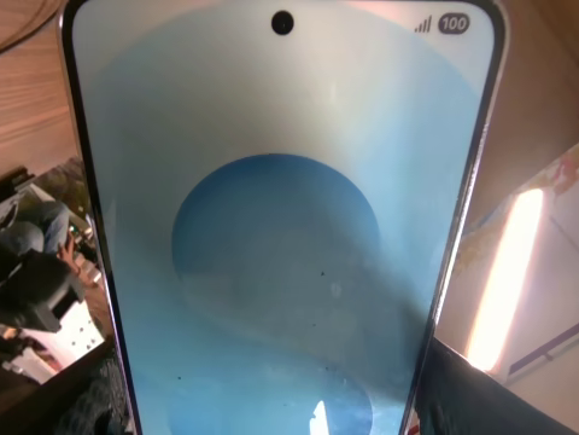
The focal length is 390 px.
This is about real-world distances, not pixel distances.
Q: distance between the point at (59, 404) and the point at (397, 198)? Around 6.7 cm
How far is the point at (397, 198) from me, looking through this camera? Around 7.0 cm
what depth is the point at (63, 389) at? Around 6.4 cm
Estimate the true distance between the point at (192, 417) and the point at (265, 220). Around 5.0 cm
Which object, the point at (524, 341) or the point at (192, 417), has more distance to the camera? The point at (524, 341)
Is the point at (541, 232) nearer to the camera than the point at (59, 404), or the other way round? The point at (59, 404)
